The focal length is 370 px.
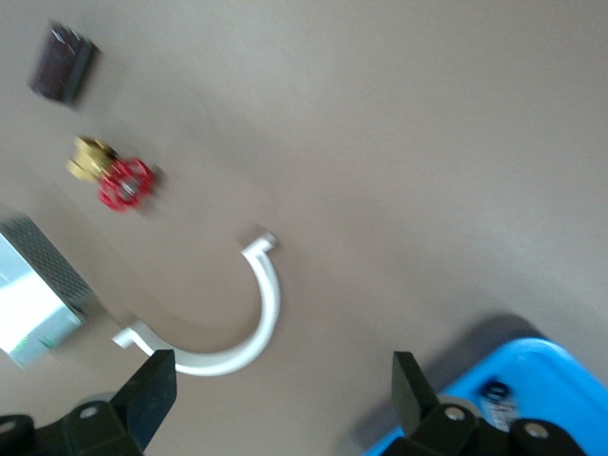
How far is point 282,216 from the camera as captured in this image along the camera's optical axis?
34.9 centimetres

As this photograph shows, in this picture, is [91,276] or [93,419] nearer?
[93,419]

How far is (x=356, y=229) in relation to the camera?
0.34 metres

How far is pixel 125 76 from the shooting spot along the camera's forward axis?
1.094 ft

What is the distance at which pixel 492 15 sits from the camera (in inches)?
11.48

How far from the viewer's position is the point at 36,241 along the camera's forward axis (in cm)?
37.1

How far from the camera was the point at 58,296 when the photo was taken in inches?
13.94

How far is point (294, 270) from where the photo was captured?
36.1 cm

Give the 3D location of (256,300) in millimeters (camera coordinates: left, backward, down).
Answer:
(52, -373, 69)

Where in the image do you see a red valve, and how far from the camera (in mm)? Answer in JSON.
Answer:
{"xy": [124, 180], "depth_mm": 316}

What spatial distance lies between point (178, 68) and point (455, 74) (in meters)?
0.24

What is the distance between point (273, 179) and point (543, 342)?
0.28 m

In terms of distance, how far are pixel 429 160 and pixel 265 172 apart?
14.8 centimetres

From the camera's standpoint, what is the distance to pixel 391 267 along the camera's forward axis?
13.78 inches

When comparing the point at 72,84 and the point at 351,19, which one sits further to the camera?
the point at 72,84

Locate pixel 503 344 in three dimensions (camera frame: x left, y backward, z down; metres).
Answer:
(-0.191, -0.357, 0.110)

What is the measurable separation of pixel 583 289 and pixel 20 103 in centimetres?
55.9

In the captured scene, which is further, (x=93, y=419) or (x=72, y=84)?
(x=72, y=84)

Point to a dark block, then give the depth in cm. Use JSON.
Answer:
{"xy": [62, 62], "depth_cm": 31.4}
